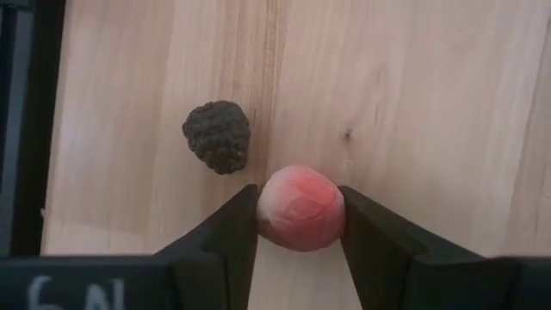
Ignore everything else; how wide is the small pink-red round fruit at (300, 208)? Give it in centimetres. The small pink-red round fruit at (300, 208): about 2.8 centimetres.
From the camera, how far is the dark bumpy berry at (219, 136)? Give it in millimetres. It's roughly 91 millimetres from the lens.
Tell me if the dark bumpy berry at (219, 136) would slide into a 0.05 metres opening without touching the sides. Yes.
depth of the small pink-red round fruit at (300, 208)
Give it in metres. Depth: 0.084 metres.
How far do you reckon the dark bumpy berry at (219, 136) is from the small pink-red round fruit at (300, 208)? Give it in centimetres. Approximately 3.5 centimetres.
